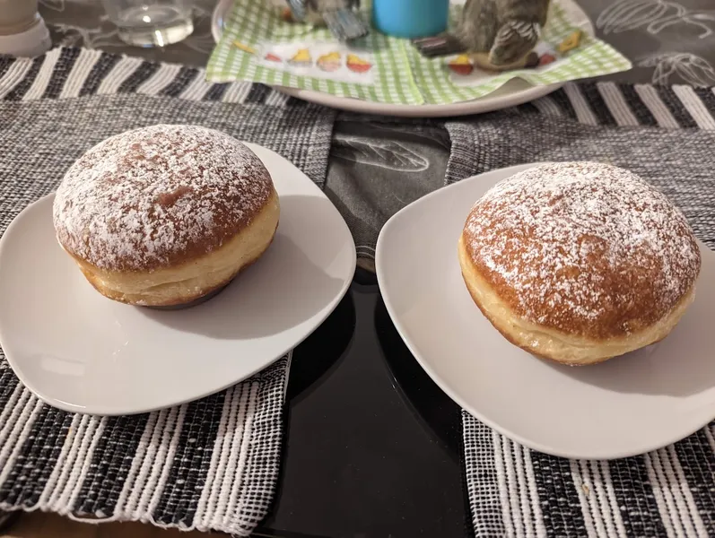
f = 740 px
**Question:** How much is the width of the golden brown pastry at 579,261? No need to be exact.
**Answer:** Approximately 9 cm

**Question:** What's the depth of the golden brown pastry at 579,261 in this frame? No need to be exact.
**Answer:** Approximately 28 cm

